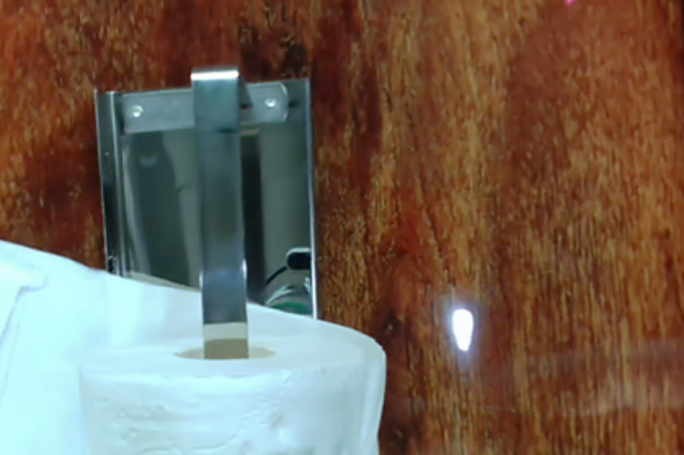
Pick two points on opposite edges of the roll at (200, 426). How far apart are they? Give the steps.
Physical size ≈ 9.6 cm
Edge pixels: (87, 443), (383, 401)
Size in the image = sqrt((383 - 87)^2 + (443 - 401)^2) = 299 px
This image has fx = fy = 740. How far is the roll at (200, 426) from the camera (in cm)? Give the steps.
Distance from the camera = focal length * physical size / size in the image = 740 * 9.6 / 299 = 23.8 cm
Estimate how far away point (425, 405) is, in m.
0.37
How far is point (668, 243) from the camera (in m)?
0.37
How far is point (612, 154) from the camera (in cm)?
36.4
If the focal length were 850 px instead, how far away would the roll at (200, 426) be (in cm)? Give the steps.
Distance from the camera = focal length * physical size / size in the image = 850 * 9.6 / 299 = 27.3 cm
